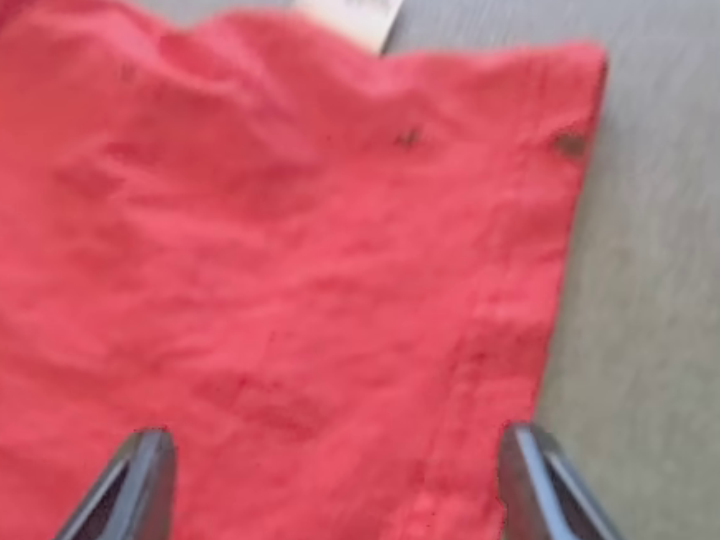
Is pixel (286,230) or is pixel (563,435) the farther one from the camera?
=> Pixel (286,230)
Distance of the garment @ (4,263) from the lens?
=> 18.2 cm
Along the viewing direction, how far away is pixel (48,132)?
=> 20.3 cm
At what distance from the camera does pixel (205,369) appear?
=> 16.1 cm
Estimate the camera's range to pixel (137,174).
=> 18.9 cm
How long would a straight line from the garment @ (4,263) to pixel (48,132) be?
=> 3.9 cm
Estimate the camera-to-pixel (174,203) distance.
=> 18.6 cm
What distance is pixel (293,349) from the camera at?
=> 16.6 cm
